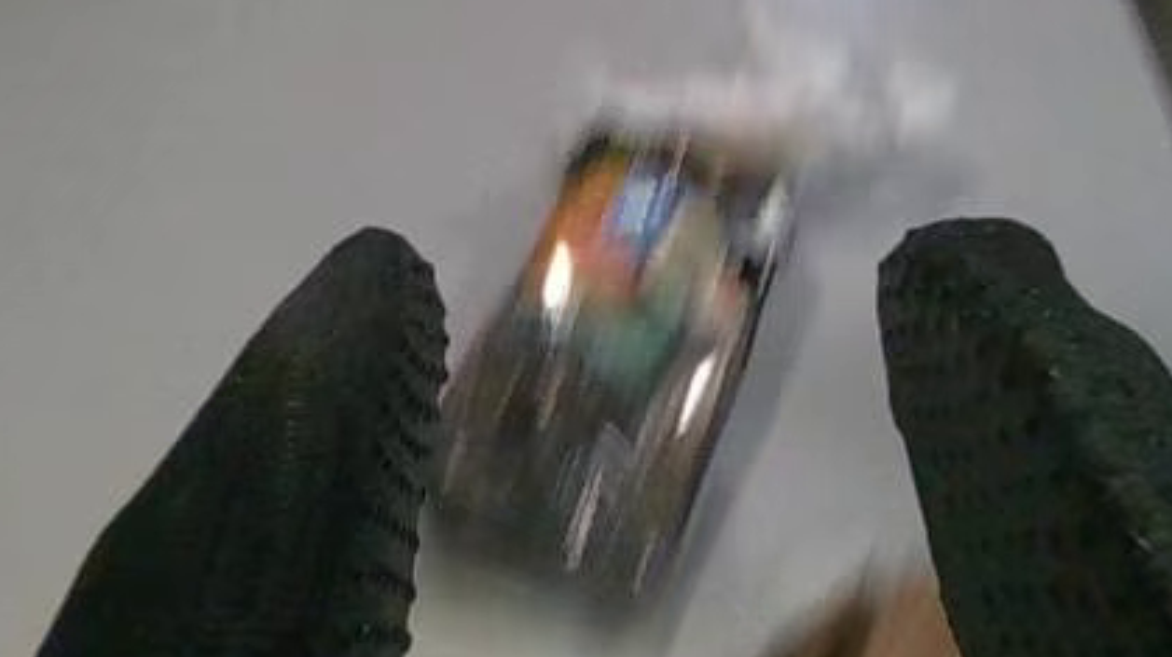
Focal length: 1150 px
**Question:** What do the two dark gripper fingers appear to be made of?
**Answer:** They appear to be made of a textured, rubber-like or plastic material.

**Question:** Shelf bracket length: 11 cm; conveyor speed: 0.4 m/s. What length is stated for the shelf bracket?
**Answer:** 11 cm

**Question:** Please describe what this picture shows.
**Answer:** A blurred, shiny, dark packet-like object with a multicoloured pattern at one end lies on a pale grey surface between two dark, textured gripper fingers, with a whitish blurred item behind it and something brownish at the bottom edge.

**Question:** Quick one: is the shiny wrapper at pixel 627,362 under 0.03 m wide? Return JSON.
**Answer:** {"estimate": false}

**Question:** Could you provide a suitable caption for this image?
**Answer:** A glossy object, blurred by motion, between two dark gripper fingers.

